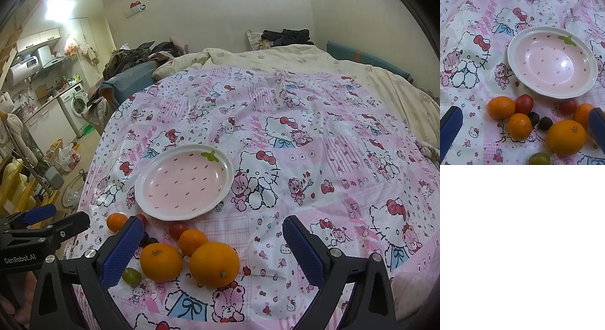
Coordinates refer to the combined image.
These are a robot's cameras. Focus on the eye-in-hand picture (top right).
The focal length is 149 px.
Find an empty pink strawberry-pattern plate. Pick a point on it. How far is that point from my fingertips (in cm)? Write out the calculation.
Where the fingertips would meet: pixel (524, 104), depth ≈ 13.1 cm
Empty pink strawberry-pattern plate: pixel (552, 63), depth ≈ 33.1 cm
Forward = object depth - fingertip depth = 33.1 - 13.1 = 20.0 cm
Right of the fingertips ≈ 6.2 cm
Down from the fingertips ≈ -4.0 cm
Straight-line distance = √(forward² + right² + down²) = √(20.0² + 6.2² + (-4.0)²) = 21.3 cm
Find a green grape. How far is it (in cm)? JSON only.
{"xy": [540, 160], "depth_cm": 18.1}
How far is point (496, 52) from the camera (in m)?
0.305
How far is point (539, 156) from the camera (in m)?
0.187
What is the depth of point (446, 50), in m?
0.301
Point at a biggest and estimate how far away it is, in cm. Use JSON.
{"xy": [566, 137], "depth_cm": 19.0}
